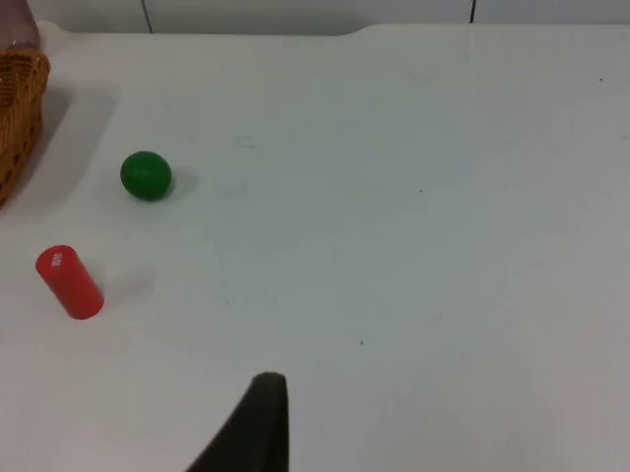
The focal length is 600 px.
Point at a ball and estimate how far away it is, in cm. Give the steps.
Location: (146, 176)
Edge pixels: (120, 176), (171, 176)
Apparent span = 171 - 120 = 51 px
Real span: about 4.4 cm
Distance from the camera = focal length * real span / apparent span = 600 * 4.4 / 51 = 51.8 cm
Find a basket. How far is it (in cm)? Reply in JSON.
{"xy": [20, 109], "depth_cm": 56.0}
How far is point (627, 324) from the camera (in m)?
0.445
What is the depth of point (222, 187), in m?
0.567
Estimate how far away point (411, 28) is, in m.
0.740
